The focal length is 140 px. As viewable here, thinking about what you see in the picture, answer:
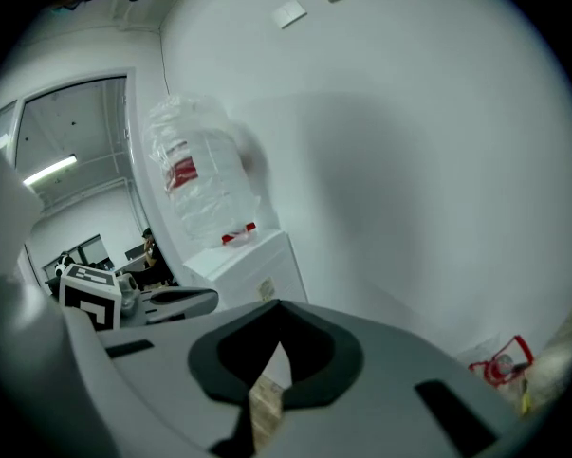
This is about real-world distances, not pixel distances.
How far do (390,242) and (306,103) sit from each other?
369 millimetres

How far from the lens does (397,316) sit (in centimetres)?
33.0

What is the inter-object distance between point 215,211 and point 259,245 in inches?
5.53

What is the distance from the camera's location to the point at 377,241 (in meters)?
0.304

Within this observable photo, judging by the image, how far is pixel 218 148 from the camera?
31.3cm

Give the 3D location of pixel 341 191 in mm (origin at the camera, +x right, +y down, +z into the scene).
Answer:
(128, -87, 311)

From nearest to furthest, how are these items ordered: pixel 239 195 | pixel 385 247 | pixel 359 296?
1. pixel 385 247
2. pixel 239 195
3. pixel 359 296

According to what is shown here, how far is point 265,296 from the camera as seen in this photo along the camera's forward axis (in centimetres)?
37.6

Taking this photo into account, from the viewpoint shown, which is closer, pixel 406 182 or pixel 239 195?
pixel 406 182

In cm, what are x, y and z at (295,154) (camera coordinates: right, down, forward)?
(2.4, -18.9, 33.8)

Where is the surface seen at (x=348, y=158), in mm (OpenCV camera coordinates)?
(132, -149, 274)

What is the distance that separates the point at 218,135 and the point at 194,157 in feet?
0.291

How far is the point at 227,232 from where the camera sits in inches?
14.05

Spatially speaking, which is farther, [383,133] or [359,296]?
[359,296]

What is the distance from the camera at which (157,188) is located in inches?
26.76

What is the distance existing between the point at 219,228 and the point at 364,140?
1.274 ft

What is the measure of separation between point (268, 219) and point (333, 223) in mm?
221

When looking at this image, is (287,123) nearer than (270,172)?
Yes

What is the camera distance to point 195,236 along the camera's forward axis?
0.360 m

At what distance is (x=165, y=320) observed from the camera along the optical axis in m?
0.115

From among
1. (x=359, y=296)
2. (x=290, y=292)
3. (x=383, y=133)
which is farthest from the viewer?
(x=290, y=292)

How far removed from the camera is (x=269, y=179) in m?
0.417

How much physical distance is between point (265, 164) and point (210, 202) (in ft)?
0.635
